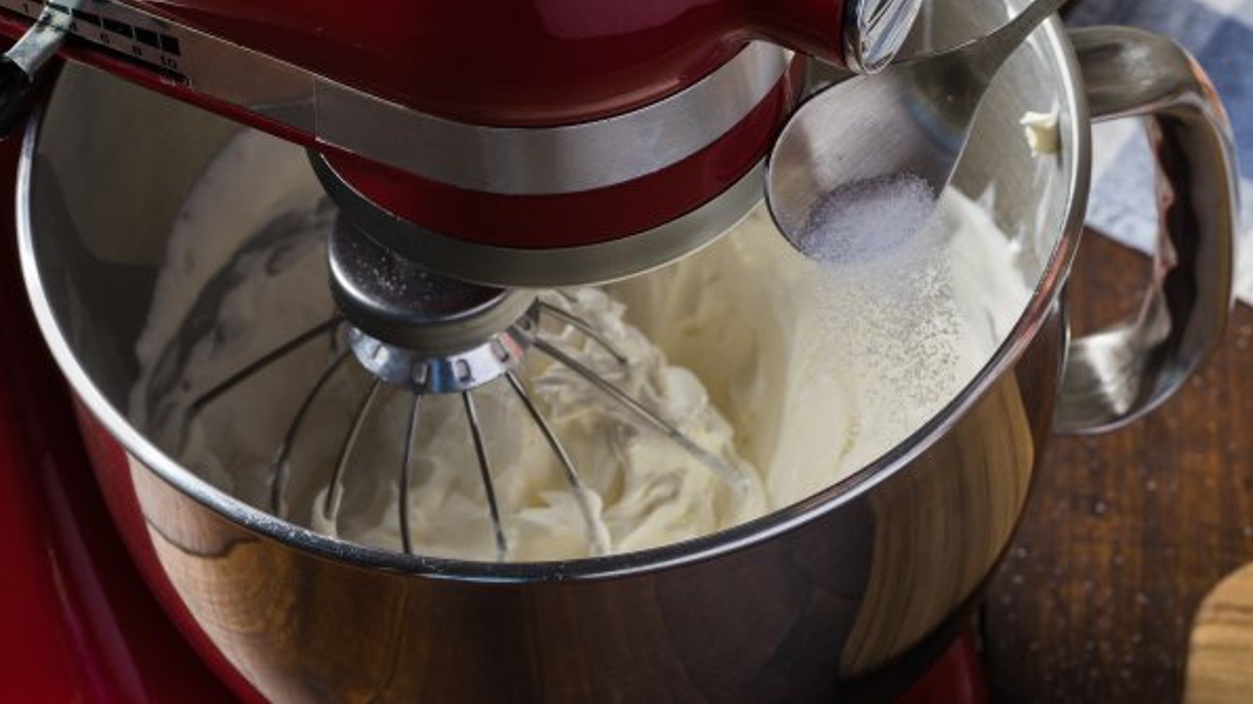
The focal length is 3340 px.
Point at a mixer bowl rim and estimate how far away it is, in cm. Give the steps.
Position in the image: (663, 555)
Edges: (158, 471), (1075, 253)
Size in the image = √((1075 - 158)² + (471 - 253)²) = 943 px
True size ≈ 17.5 cm
Depth = focal length × true size / size in the image = 3340 × 17.5 / 943 = 62.0 cm
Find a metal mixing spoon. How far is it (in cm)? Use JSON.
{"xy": [936, 99], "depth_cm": 65.8}
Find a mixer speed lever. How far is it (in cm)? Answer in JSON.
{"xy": [13, 70], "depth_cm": 58.5}
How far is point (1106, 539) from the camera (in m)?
0.875
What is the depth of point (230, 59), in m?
0.582
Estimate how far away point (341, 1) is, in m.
0.555
